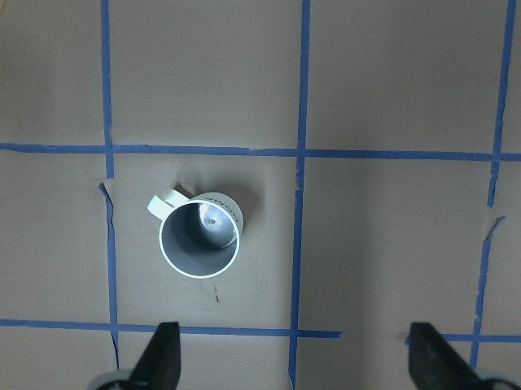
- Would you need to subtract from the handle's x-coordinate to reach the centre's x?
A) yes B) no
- B)
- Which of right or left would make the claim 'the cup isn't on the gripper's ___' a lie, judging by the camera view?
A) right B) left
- B)
